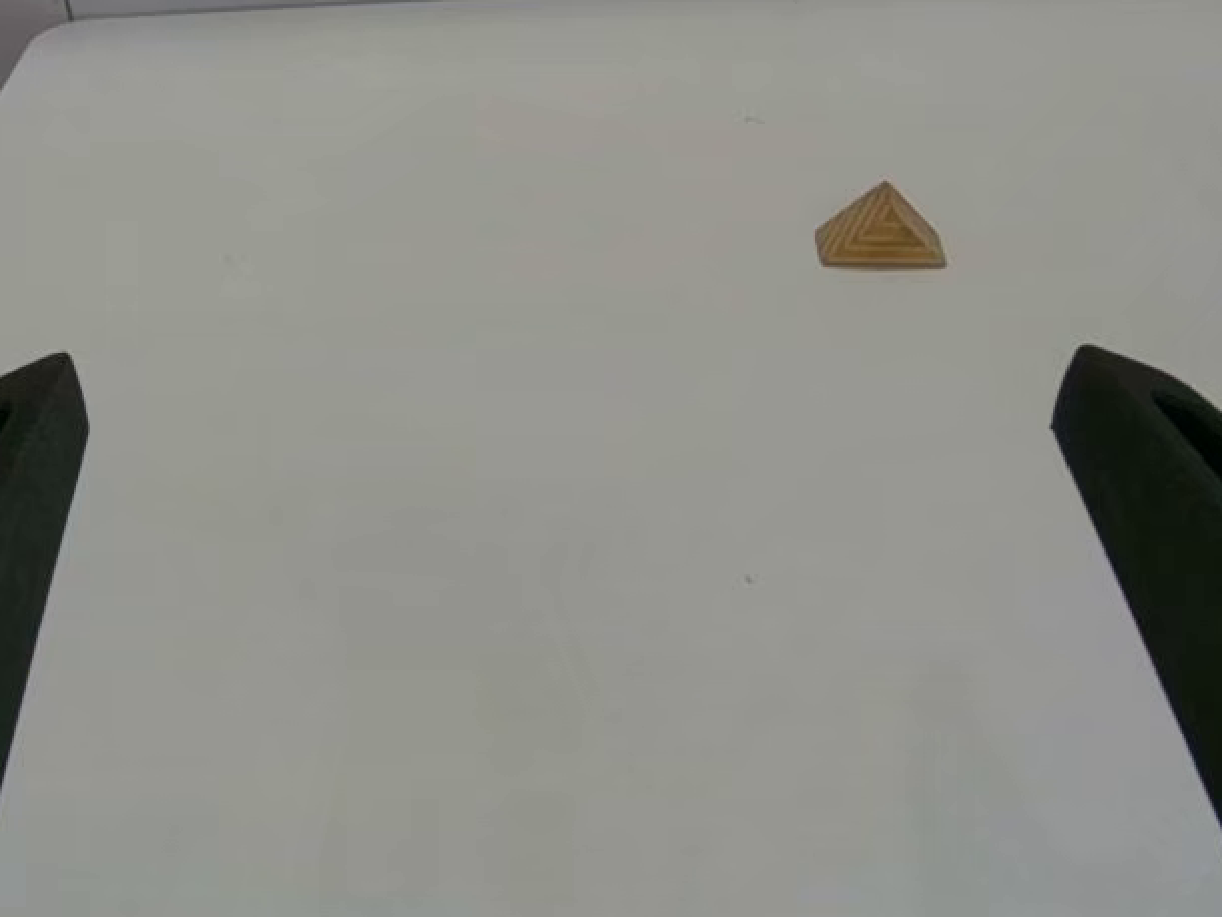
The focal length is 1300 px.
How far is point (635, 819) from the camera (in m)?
0.324
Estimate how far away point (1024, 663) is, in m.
0.355
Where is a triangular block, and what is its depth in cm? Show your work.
Pixel: (871, 235)
Endpoints: (823, 223), (928, 223)
Size in pixels = 928 - 823 = 105 px
Real size ≈ 3.9 cm
Distance from the camera = focal length × real size / size in pixels = 1300 × 3.9 / 105 = 48.3 cm
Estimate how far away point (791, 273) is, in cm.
49.7
